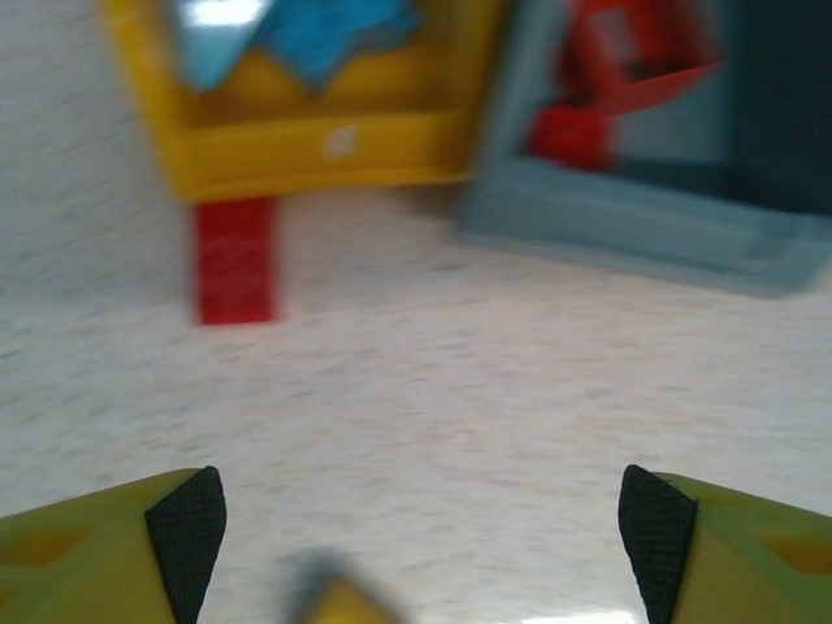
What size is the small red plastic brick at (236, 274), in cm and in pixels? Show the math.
True size: about 4.8 cm
Edges: (234, 201), (238, 322)
Apparent size = sqrt((238 - 234)^2 + (322 - 201)^2) = 121 px
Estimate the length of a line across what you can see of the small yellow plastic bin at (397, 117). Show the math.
True size: about 11.5 cm
Edges: (139, 100), (482, 100)
Apparent size = 482 - 139 = 343 px
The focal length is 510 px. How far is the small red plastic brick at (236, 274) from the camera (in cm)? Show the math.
Distance = focal length * true size / apparent size = 510 * 4.8 / 121 = 20.2 cm
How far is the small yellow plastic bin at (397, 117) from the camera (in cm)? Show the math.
Distance = focal length * true size / apparent size = 510 * 11.5 / 343 = 17.1 cm
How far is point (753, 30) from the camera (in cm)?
23.5
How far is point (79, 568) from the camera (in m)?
0.058
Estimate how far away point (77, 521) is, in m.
0.069
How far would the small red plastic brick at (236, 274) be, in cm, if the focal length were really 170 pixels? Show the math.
Distance = focal length * true size / apparent size = 170 * 4.8 / 121 = 6.7 cm
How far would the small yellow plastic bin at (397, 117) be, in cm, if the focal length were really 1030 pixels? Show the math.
Distance = focal length * true size / apparent size = 1030 * 11.5 / 343 = 34.5 cm
